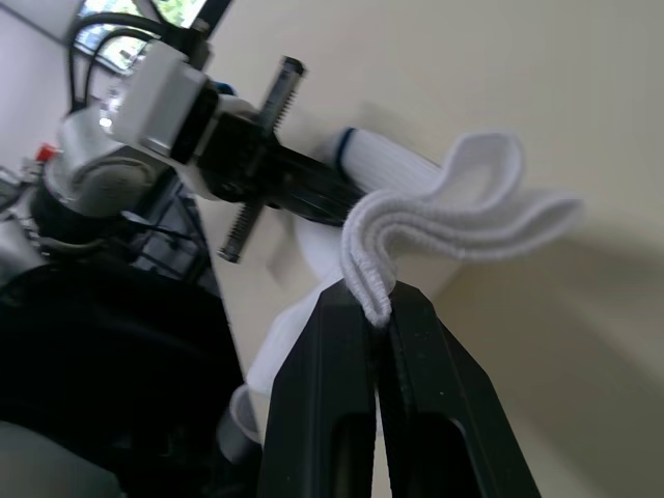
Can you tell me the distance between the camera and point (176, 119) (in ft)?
0.583

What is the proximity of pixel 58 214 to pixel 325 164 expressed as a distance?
0.221 m

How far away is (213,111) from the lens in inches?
8.06

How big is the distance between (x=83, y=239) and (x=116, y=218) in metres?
0.034

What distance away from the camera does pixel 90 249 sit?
34.7 cm

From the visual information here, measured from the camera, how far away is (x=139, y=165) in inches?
11.26

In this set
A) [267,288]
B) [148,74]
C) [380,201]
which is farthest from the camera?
[267,288]

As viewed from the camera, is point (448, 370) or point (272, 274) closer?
point (448, 370)

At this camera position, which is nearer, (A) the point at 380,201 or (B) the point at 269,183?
(A) the point at 380,201

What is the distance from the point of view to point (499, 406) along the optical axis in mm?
63

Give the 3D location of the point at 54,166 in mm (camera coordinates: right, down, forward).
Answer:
(-197, -57, 284)

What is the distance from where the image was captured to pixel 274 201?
0.771 ft

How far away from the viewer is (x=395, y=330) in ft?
0.228

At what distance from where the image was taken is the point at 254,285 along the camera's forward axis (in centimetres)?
28.7

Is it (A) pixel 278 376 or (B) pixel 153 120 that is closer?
(A) pixel 278 376

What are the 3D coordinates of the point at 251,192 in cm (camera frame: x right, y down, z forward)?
(-4.6, -3.1, 23.3)

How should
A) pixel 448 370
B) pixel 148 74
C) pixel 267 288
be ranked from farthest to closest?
pixel 267 288, pixel 148 74, pixel 448 370

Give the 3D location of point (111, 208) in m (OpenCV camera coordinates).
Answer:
(-0.168, -0.030, 0.306)

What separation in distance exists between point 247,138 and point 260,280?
106mm

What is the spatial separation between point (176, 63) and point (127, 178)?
144 mm

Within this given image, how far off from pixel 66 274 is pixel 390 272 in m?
0.374

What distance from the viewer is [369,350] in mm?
69
